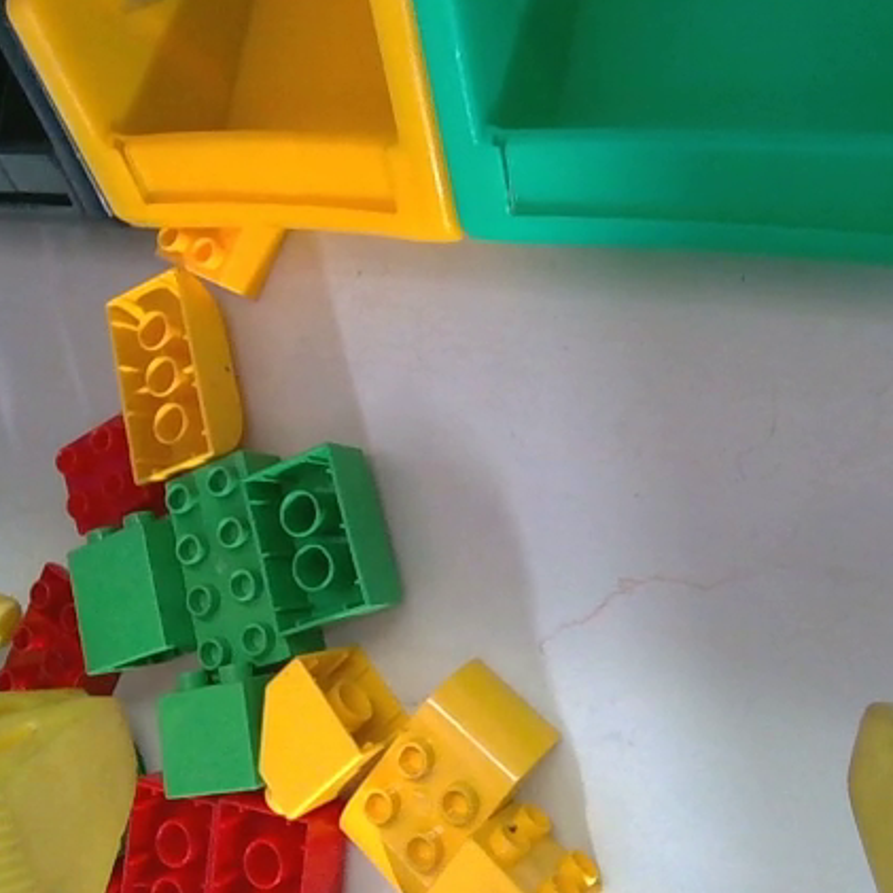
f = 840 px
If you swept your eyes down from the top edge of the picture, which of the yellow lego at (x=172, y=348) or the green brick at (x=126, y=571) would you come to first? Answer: the yellow lego
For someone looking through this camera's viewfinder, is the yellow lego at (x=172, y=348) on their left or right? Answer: left
